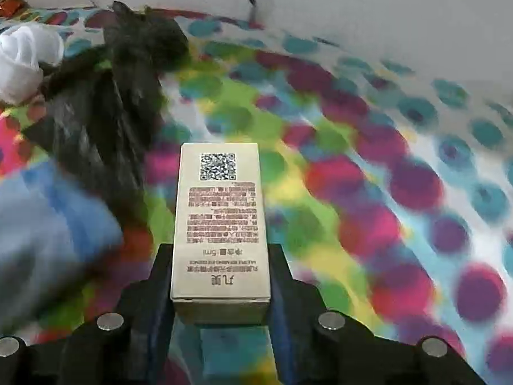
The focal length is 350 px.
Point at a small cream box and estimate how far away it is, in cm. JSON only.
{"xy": [219, 278], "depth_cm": 9.6}
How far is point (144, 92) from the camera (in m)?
0.153
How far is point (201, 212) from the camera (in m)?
0.110
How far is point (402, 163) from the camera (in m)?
0.151
